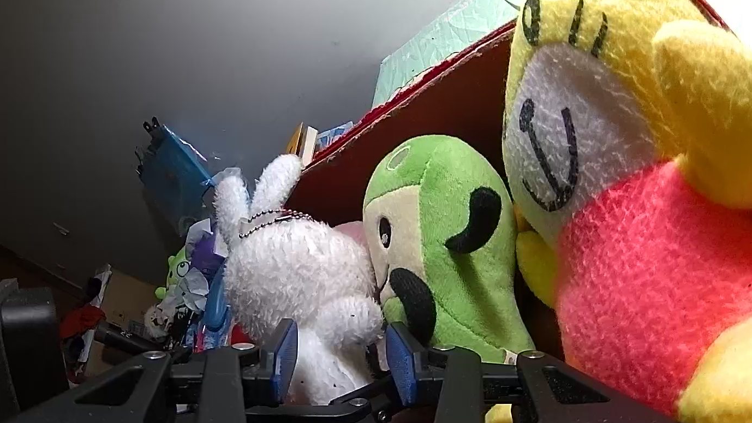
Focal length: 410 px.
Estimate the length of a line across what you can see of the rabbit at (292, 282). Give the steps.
Real size ≈ 7.3 cm
Edges: (232, 312), (363, 247)
Size in the image = √((363 - 232)² + (312 - 247)²) = 146 px
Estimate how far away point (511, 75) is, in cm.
13.7
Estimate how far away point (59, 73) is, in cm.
73.4
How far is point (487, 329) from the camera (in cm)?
14.4
